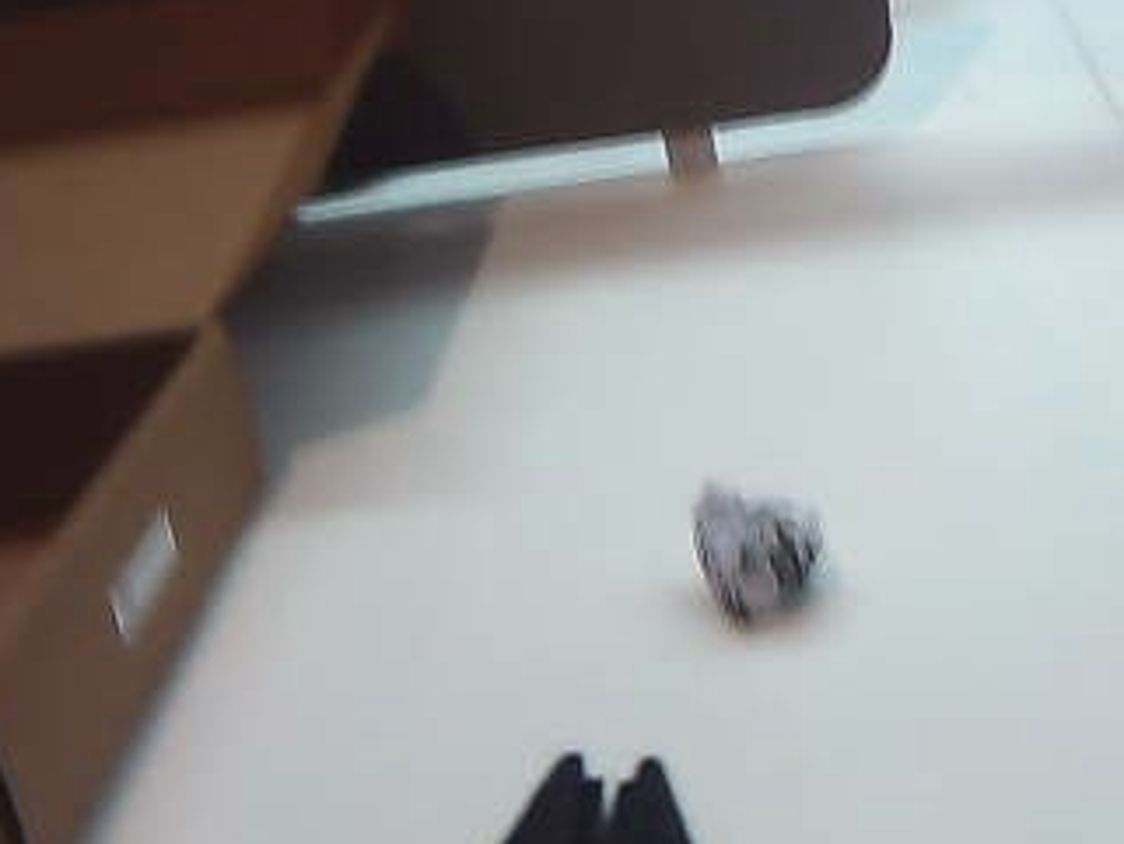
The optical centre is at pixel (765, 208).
Give me the signed offset of the paper ball from the camera along each of the axes x right, y down, z forward, in m.

[-0.003, 0.093, 0.428]

